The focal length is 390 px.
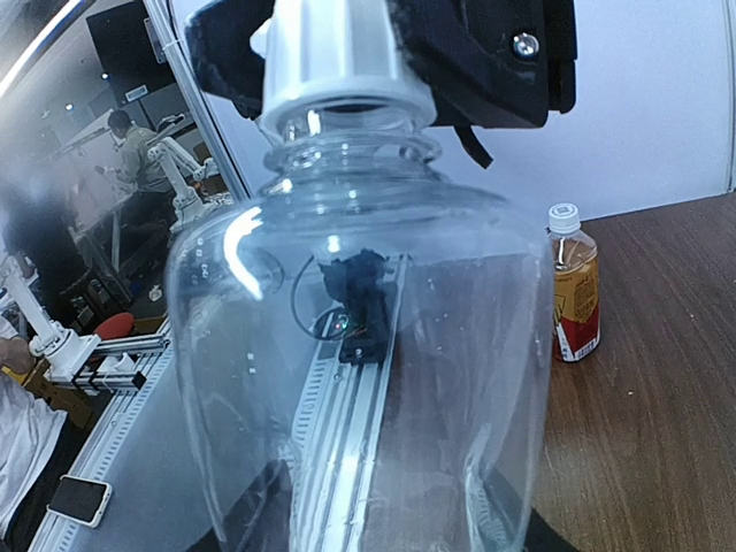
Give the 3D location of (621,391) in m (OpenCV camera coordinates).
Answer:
(0.270, 0.128, 0.353)

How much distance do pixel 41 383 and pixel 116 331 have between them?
855mm

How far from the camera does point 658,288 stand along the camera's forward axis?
17.38 inches

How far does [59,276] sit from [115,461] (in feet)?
8.57

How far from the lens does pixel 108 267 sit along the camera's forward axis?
2.76 metres

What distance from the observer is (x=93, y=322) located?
8.150 feet

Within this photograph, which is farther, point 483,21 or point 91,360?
point 91,360

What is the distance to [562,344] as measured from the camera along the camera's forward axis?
40.1 cm

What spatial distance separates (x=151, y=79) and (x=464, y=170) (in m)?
0.68

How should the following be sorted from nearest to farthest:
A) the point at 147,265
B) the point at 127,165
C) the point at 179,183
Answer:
the point at 179,183 < the point at 127,165 < the point at 147,265

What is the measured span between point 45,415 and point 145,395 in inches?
15.95

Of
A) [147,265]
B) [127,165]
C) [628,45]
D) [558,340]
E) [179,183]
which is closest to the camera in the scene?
[558,340]

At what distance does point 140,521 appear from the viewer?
395mm

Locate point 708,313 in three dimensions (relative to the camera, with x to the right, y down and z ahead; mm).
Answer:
(431, 51, 371)

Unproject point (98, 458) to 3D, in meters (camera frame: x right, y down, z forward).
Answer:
(-0.485, 0.325, 0.515)

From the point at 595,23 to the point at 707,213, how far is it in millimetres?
382

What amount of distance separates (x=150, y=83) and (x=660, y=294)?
1.00 meters

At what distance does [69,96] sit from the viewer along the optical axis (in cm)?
259.7

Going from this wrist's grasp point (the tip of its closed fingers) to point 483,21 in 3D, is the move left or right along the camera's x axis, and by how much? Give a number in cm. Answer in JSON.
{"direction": "right", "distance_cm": 2.7}

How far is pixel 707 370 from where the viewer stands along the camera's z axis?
0.32 meters

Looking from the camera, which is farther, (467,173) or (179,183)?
(179,183)

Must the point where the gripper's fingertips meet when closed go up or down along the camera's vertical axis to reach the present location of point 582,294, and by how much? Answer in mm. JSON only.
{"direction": "up", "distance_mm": 33}

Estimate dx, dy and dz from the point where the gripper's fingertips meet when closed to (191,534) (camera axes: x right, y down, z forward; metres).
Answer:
(-0.225, 0.265, 0.277)

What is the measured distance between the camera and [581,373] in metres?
0.40

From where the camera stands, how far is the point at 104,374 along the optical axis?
0.69 meters

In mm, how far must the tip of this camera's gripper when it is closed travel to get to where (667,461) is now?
354

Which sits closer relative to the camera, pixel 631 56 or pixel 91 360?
pixel 631 56
